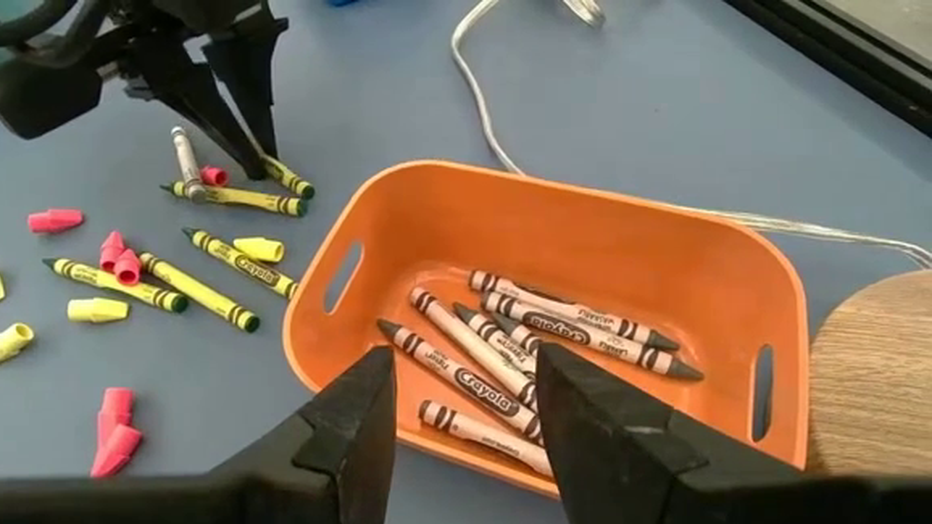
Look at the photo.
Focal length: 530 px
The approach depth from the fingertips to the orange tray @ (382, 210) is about 11.8 centimeters.
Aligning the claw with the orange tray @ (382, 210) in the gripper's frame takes 2.5 centimeters left and 1.1 centimeters up.
